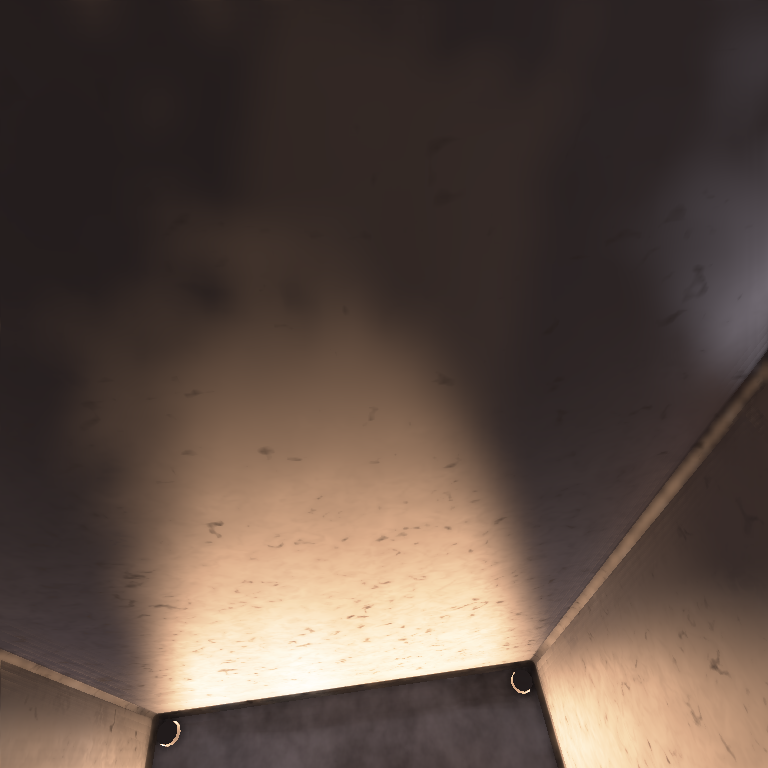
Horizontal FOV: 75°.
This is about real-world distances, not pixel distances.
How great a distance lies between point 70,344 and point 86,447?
0.141 m

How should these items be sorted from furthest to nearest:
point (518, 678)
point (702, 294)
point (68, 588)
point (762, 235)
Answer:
point (518, 678)
point (68, 588)
point (702, 294)
point (762, 235)

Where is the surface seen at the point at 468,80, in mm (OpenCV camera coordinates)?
(47, -171, 280)

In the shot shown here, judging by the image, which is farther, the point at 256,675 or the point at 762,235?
the point at 256,675

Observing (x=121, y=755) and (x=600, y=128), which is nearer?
(x=600, y=128)

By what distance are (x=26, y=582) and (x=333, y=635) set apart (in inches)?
23.06

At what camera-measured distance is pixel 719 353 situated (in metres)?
0.490

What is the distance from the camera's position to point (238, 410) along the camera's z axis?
469mm

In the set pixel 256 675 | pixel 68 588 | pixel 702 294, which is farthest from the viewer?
pixel 256 675

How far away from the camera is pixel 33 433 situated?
18.05 inches

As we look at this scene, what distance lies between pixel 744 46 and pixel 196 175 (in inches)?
12.83

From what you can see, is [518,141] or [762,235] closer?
[518,141]

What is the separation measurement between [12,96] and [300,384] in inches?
10.67

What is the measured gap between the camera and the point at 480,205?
33.9 cm

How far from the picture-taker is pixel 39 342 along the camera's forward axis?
1.251 ft

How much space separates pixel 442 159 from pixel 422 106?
0.035m

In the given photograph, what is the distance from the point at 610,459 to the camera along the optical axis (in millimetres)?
623

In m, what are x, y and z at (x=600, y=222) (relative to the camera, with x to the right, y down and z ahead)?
(0.157, -0.117, 0.360)

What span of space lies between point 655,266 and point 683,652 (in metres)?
0.611

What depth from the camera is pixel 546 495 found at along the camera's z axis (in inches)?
26.65

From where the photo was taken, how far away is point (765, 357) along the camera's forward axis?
1.645ft

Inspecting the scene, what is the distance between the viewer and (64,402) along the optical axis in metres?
0.433

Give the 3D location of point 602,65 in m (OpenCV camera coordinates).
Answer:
(0.124, -0.181, 0.282)
